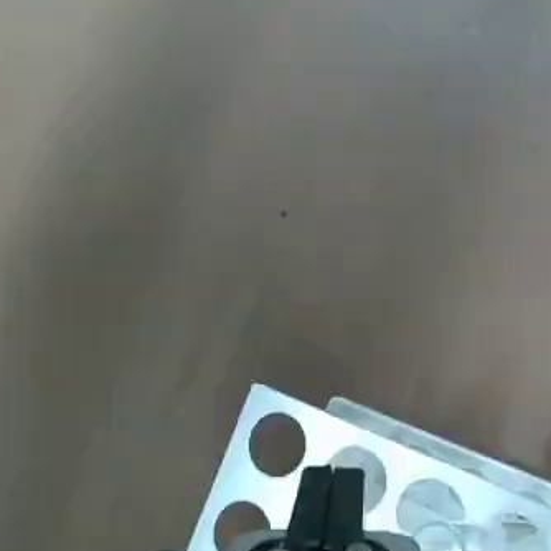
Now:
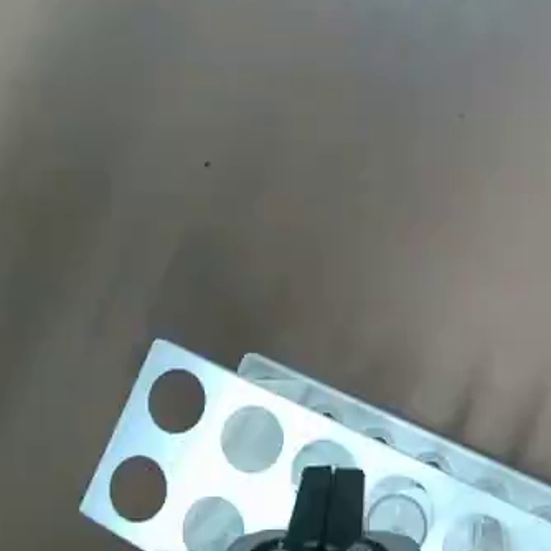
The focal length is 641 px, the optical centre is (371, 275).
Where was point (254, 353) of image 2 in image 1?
[341, 397]
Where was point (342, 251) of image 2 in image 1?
[423, 293]
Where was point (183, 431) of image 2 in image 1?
[284, 474]
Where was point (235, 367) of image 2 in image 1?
[325, 408]
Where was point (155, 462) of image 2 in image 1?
[259, 507]
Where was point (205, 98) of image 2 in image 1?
[281, 153]
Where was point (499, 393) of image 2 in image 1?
out of view
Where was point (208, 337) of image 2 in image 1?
[294, 384]
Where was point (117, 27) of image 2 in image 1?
[197, 93]
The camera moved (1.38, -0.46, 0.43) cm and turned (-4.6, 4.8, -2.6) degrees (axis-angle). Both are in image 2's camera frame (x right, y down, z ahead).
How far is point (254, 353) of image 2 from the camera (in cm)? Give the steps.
Same point in image 1: (341, 397)
Lens distortion: small
With the camera's turn undone = (341, 397) rotated by (4.6, -4.8, 2.6) degrees = (283, 342)
Shift in x = 283 - 254 = 29 px
Pixels from centre = 283 - 371 = -88 px
Depth = (focal length · move right - pixels from centre · move ahead) / shift = (641 · 1.38 - (-88) · 0.43) / 29 = (884.58 - (-37.84)) / 29 = 922.42 / 29 = 31.8 cm
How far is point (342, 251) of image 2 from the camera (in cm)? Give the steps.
Same point in image 1: (423, 293)
Lens distortion: small
With the camera's turn undone = (423, 293) rotated by (4.6, -4.8, 2.6) degrees = (369, 243)
Shift in x = 369 - 342 = 27 px
Pixels from centre = 369 - 371 = -2 px
Depth = (focal length · move right - pixels from centre · move ahead) / shift = (641 · 1.38 - (-2) · 0.43) / 27 = (884.58 - (-0.86)) / 27 = 885.44 / 27 = 32.8 cm
